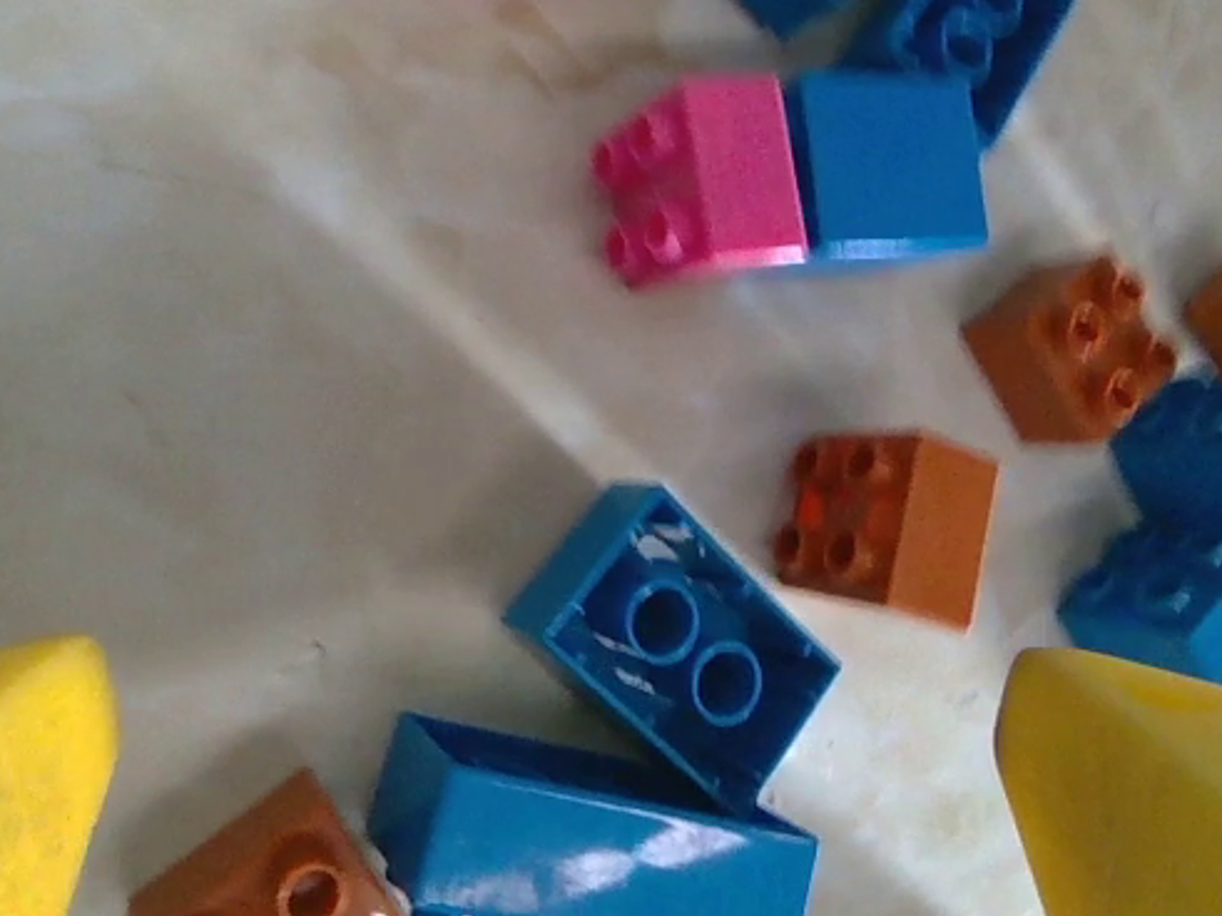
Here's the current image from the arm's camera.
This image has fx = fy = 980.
### Width across the orange brick at pixel (889, 526), please. In cm, please.
3.4

### If I'm looking through this camera, how far away is the orange brick at pixel (889, 526), in cm?
17.0

### Estimate how far from the lens the blue lego at pixel (640, 603) is. In cm, please.
16.6

